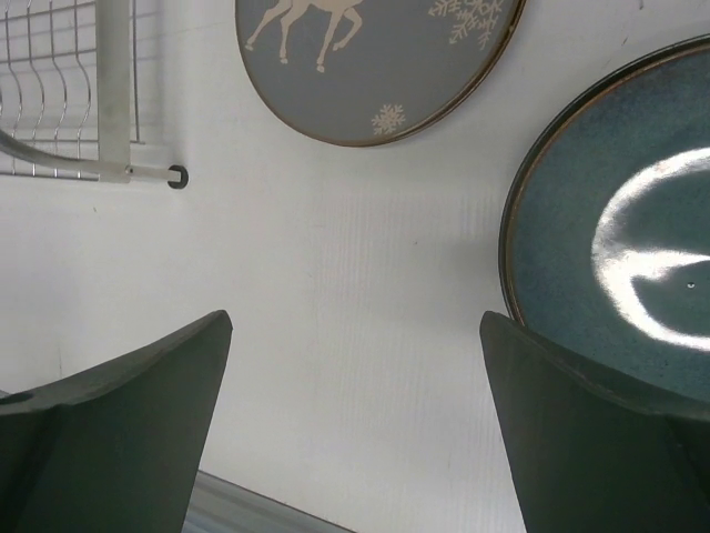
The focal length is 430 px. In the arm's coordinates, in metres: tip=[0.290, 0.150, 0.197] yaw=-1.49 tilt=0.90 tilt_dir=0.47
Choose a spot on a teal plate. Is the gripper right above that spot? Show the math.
Teal plate: pixel (605, 232)
Going straight down, the gripper lands at: (465, 279)
Offset right in the image ~ 0.088 m
Offset up in the image ~ 0.033 m
Image right, in the arm's axes = (cos(yaw), sin(yaw)) = (cos(-1.49), sin(-1.49)) = (0.081, -0.997)
Image up, in the arm's axes = (-sin(yaw), cos(yaw)) = (0.997, 0.081)
Move = offset right * image right + offset up * image up = 0.088 * (0.081, -0.997) + 0.033 * (0.997, 0.081) = (0.040, -0.085) m
New position = tip + move = (0.290, 0.150) + (0.040, -0.085) = (0.330, 0.065) m
Length of the move = sqrt(0.040**2 + (-0.085)**2) = 0.094 m
Lined up (within 0.02 m)? 0.094 >= 0.02, so no
